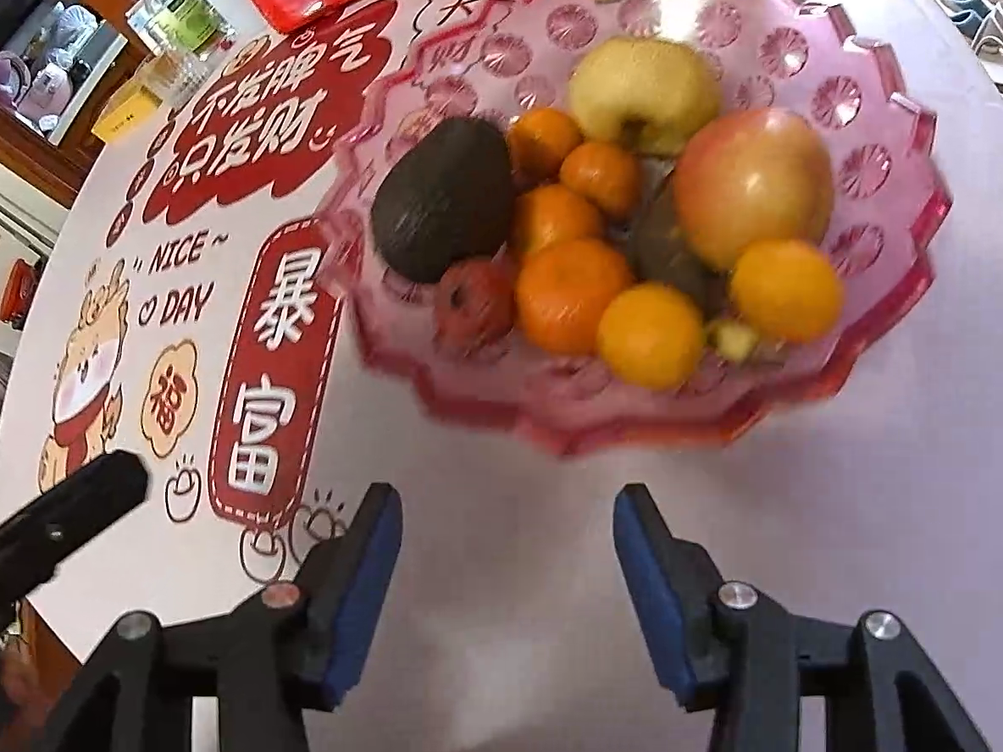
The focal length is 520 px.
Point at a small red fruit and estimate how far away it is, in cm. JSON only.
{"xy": [475, 302], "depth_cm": 18.3}
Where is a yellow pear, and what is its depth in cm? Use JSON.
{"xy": [644, 86], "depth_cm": 19.8}
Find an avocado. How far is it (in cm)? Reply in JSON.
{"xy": [441, 210], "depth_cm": 18.9}
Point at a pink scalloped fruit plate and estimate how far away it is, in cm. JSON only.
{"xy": [867, 105], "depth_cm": 16.6}
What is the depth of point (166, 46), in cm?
56.9
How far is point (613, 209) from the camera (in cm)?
22.1
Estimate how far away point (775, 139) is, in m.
0.145
